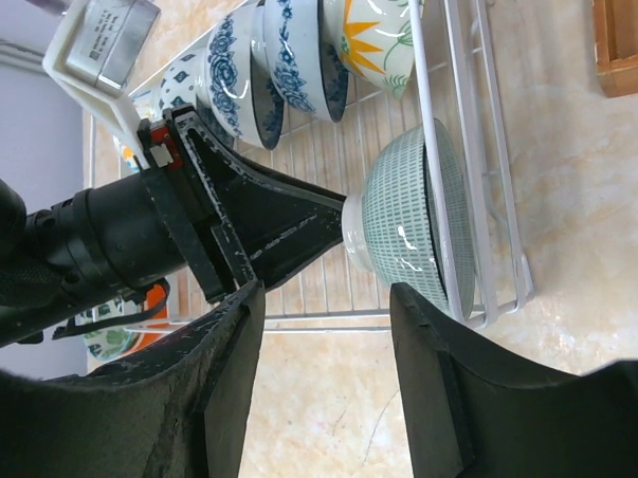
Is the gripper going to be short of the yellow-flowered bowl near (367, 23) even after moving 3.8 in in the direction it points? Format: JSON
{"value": true}
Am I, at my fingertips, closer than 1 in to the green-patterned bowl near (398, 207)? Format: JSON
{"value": false}
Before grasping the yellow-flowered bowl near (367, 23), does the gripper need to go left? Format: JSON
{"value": false}
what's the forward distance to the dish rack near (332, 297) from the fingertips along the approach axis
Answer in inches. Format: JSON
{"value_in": 5.0}
